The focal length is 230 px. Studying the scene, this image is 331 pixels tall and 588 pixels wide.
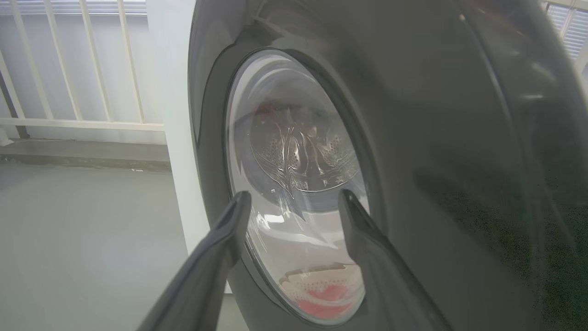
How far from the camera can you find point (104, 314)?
0.56 metres

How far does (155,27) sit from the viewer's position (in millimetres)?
343

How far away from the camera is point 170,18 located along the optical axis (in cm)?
33.5

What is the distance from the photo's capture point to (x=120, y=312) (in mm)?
568

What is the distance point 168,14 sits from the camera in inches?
13.13

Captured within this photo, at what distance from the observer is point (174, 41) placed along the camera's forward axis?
34.5 cm

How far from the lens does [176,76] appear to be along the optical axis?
35.7 cm

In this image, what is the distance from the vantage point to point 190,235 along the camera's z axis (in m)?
0.50

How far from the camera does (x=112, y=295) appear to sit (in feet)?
2.00
